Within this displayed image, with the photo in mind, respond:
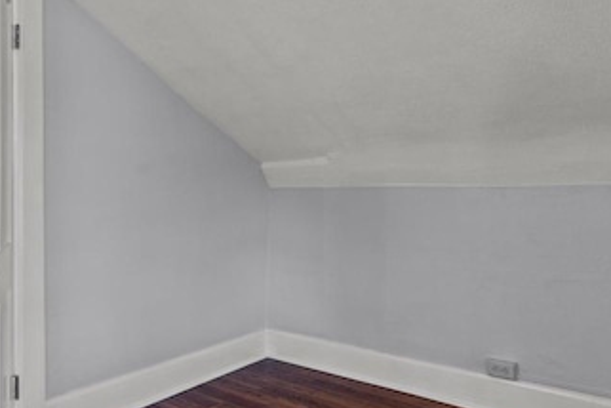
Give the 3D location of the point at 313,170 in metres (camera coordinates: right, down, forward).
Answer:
(0.02, -0.19, 3.23)

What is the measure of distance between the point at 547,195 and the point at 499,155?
0.92 feet

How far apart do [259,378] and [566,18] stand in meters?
2.26

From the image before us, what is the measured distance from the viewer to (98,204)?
238 centimetres

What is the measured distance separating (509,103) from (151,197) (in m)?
1.66

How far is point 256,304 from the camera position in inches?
135

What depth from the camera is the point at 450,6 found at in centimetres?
198

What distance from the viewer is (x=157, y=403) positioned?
2618 mm

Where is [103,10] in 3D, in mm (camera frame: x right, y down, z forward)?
(-903, -860, 2317)

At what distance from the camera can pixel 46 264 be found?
2.13 meters

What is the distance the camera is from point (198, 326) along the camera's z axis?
2.98 m

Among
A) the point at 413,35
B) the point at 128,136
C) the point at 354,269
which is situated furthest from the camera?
the point at 354,269

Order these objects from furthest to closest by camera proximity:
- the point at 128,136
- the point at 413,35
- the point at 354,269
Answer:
the point at 354,269 → the point at 128,136 → the point at 413,35

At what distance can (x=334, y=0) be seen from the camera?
6.76ft

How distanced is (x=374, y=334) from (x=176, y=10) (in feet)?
6.56

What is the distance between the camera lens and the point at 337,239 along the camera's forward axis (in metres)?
3.25

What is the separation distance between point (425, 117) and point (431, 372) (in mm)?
1307

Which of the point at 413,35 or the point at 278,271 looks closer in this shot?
the point at 413,35

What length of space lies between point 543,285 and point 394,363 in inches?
33.3

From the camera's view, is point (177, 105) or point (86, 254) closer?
point (86, 254)

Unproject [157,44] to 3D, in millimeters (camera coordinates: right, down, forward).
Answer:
(-703, -743, 2472)

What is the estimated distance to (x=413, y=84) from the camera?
93.9 inches

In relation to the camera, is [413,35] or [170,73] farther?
[170,73]
